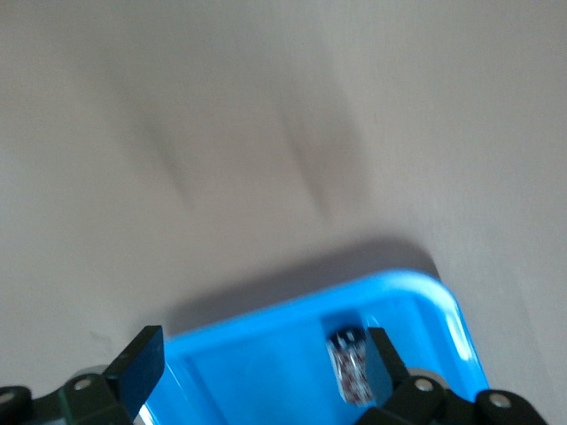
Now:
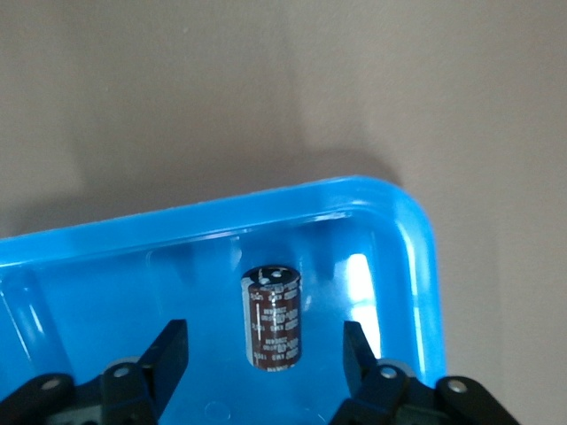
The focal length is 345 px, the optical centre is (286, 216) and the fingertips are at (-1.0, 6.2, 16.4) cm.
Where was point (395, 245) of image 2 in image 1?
[432, 310]
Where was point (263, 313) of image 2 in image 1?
[345, 365]
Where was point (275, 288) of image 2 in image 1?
[350, 347]
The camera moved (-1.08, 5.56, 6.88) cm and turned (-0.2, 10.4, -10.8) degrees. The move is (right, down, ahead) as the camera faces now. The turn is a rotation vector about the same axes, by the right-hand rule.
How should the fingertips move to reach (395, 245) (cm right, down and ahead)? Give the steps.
In image 1: (432, 310)
Lens distortion: small
Corrected for the turn = (432, 310) rotated by (0.2, -10.4, 10.8) degrees = (344, 322)
Shift in y = 322 - 245 = 77 px
Pixels from centre = 322 - 216 = 106 px
Depth = (focal length × move down - pixels from centre × move ahead) / shift = (345 × 5.56 - 106 × 6.88) / 77 = (1918.2 - 729.28) / 77 = 1188.92 / 77 = 15.4 cm
Right of the camera = (x - centre x) × depth / focal length = (395 - 286) × 15.4 / 345 = 4.9 cm
Down from the camera = (y - centre y) × depth / focal length = (245 - 216) × 15.4 / 345 = 1.3 cm
From the fingertips = (right, down, depth) - fingertips = (4.9, 1.3, 15.4) - (-1.0, 6.2, 16.4) = (5.9, -4.9, -1.0) cm
Between the fingers? no
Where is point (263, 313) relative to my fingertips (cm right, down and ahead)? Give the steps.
In image 1: (345, 365)
Lens distortion: small
Corrected for the turn = (345, 365) rotated by (0.2, -10.4, 10.8) degrees = (254, 365)
Shift in y = 365 - 313 = 52 px
Pixels from centre = 365 - 216 = 149 px
Depth = (focal length × move down - pixels from centre × move ahead) / shift = (345 × 5.56 - 149 × 6.88) / 52 = (1918.2 - 1025.12) / 52 = 893.08 / 52 = 17.2 cm
Right of the camera = (x - centre x) × depth / focal length = (263 - 286) × 17.2 / 345 = -1.1 cm
Down from the camera = (y - centre y) × depth / focal length = (313 - 216) × 17.2 / 345 = 4.8 cm
From the fingertips = (right, down, depth) - fingertips = (-1.1, 4.8, 17.2) - (-1.0, 6.2, 16.4) = (-0.1, -1.4, 0.8) cm
Between the fingers? maybe
